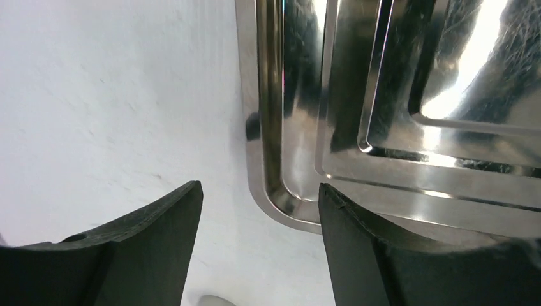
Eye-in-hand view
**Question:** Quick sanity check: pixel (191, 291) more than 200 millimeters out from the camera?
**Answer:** yes

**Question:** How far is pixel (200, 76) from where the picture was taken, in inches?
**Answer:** 6.5 inches

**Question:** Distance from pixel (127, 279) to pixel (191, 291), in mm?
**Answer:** 280 millimeters

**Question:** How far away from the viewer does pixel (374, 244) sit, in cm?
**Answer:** 7.1 centimeters

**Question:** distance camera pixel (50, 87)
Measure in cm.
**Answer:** 20.5 centimeters

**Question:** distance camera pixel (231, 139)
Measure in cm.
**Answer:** 18.3 centimeters

